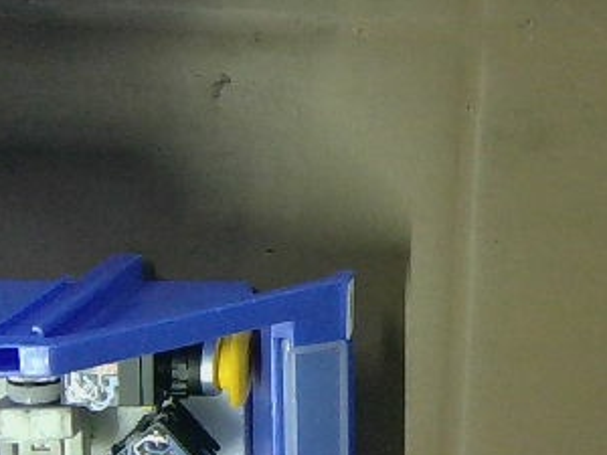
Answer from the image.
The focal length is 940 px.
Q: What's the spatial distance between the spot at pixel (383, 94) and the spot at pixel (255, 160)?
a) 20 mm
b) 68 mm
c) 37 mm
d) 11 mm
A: b) 68 mm
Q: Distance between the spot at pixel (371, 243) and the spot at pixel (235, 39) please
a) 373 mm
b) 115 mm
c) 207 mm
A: b) 115 mm
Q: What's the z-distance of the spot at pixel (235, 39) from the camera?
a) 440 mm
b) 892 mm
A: a) 440 mm
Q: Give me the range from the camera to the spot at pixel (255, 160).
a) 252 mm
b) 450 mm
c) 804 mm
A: b) 450 mm
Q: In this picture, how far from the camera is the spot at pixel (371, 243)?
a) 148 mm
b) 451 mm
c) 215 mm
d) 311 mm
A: b) 451 mm
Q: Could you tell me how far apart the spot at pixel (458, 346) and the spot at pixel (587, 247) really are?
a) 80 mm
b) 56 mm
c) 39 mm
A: a) 80 mm
